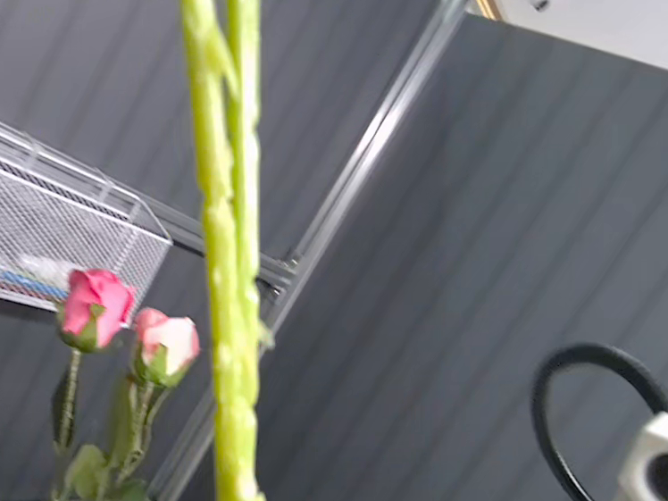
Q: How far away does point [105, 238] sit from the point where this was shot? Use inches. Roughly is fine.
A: 24 in
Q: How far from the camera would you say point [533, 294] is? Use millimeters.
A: 859 mm
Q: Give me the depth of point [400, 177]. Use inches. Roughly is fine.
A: 39 in
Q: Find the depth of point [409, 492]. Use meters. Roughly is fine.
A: 0.86 m
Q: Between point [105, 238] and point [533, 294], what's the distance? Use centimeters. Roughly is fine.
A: 56 cm
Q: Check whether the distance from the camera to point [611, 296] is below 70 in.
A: yes
